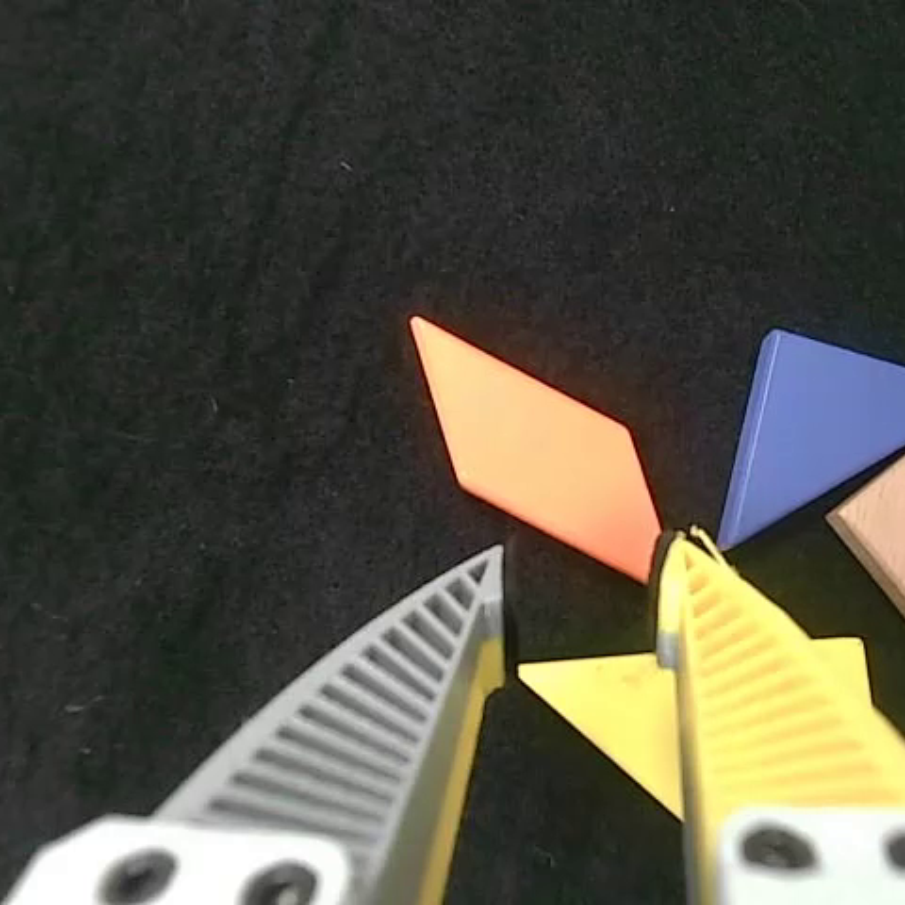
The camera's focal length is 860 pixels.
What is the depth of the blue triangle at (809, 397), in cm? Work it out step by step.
Actual span ≈ 3.3 cm
Opposite edges: (771, 332), (853, 473)
Span in the image = √((853 - 771)² + (473 - 332)²) = 163 px
Distance = focal length · actual span / span in the image = 860 · 3.3 / 163 = 17.4 cm
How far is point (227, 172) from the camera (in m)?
0.179
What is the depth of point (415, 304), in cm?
17.8
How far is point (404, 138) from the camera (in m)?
0.185
